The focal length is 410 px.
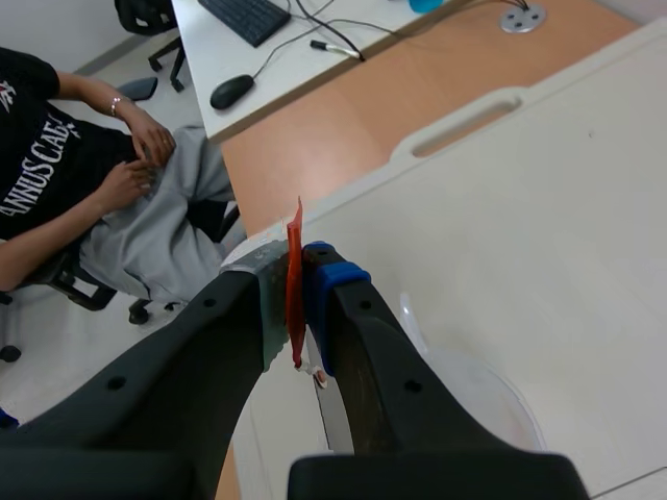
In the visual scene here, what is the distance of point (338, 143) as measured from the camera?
0.717m

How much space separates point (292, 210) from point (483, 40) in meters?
0.459

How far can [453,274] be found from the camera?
29.4 centimetres

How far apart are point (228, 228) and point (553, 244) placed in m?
1.123

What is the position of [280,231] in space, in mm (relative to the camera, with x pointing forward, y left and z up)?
(360, 51, 14)

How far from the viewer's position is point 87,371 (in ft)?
5.119

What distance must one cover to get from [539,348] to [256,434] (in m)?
0.199

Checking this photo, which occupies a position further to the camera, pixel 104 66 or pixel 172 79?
pixel 104 66

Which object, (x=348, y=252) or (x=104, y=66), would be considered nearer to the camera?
(x=348, y=252)

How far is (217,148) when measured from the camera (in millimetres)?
1093

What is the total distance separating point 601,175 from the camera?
291mm

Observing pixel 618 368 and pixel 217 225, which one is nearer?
pixel 618 368

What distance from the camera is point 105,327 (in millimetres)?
1637

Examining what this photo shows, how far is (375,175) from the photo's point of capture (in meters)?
0.359

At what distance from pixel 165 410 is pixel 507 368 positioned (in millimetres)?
234

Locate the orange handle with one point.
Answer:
(295,269)

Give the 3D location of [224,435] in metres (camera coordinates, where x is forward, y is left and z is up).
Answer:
(0.092, 0.026, -0.043)

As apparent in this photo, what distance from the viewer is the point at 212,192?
1.127m
